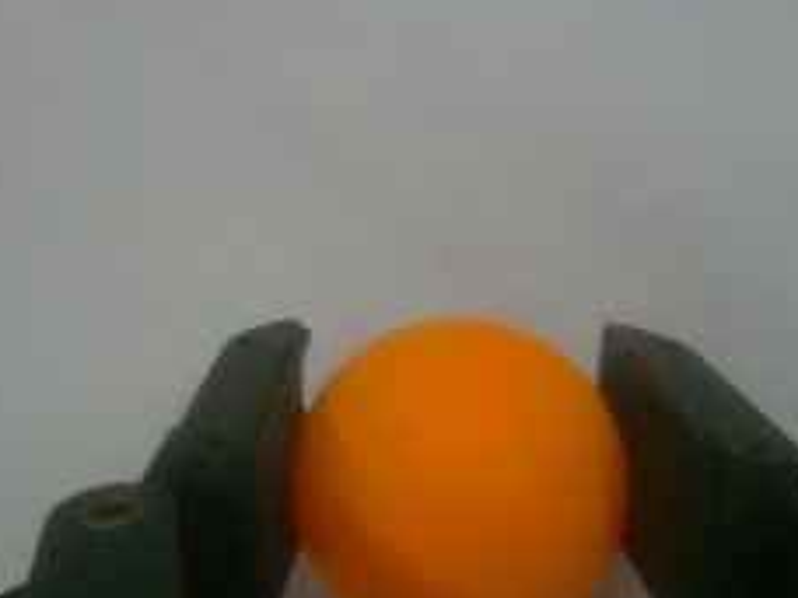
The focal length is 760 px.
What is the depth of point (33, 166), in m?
0.157
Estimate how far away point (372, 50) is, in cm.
17.0
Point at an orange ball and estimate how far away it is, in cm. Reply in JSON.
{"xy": [456, 480], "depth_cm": 7.1}
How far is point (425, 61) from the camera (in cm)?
16.8
